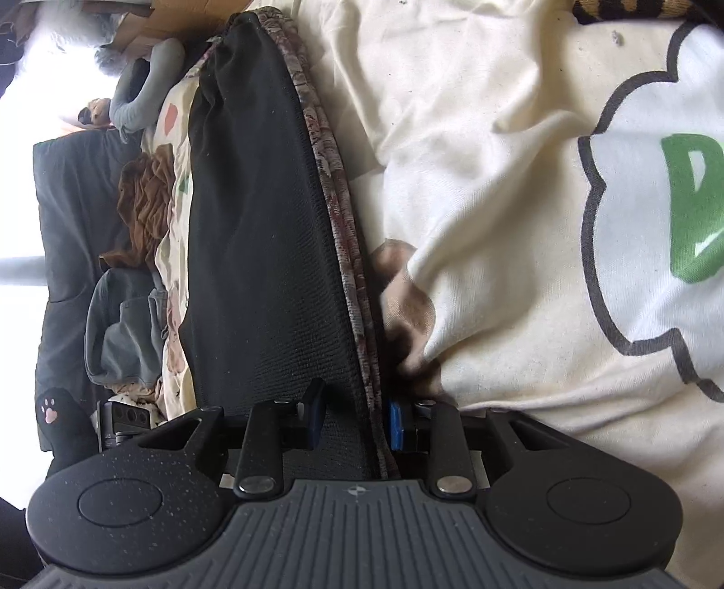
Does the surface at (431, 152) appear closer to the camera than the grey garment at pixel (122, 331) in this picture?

yes

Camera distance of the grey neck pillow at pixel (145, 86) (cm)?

54.8 cm

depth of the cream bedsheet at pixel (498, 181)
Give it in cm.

8.5 cm

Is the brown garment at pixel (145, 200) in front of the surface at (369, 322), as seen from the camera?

no

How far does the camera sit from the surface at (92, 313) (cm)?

64.4 cm

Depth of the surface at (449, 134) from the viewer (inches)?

4.5 in

